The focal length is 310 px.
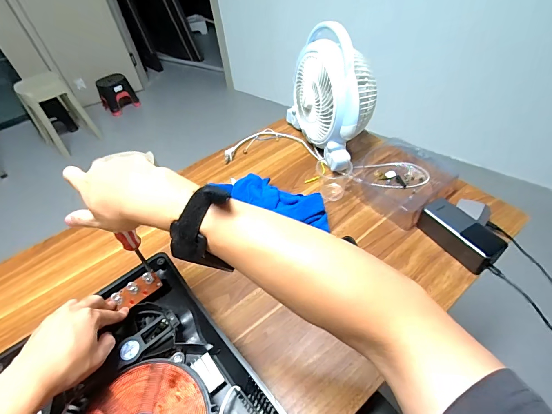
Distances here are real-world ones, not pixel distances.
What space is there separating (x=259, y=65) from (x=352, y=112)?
2118mm

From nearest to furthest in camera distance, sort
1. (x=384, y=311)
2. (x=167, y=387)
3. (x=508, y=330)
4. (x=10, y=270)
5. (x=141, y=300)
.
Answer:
(x=384, y=311) → (x=167, y=387) → (x=141, y=300) → (x=10, y=270) → (x=508, y=330)

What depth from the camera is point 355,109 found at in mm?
596

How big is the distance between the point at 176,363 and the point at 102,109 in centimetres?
254.3

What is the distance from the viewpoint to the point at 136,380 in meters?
0.389

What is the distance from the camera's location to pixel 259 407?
380mm

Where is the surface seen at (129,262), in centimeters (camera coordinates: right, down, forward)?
(-27.7, 10.5, 58.3)

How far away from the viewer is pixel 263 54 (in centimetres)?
240.9

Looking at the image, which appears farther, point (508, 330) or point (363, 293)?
point (508, 330)

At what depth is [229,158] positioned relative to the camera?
756mm

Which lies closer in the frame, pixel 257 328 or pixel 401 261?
pixel 257 328

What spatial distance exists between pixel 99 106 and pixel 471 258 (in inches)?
105.79

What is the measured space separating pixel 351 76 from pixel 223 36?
7.146 ft

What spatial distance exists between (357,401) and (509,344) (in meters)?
1.264

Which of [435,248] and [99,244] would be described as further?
[99,244]

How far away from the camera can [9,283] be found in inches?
22.19

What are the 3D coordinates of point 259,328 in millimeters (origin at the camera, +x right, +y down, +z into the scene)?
(-25, 187, 477)

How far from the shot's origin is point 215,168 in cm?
74.2

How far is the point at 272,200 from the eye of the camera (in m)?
0.558

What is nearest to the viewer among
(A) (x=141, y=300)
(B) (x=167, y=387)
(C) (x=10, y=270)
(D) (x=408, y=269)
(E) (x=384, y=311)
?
(E) (x=384, y=311)

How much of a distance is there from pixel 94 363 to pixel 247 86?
8.316 feet

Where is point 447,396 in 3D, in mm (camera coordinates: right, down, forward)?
(102, 112, 182)

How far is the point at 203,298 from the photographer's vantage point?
51.5cm
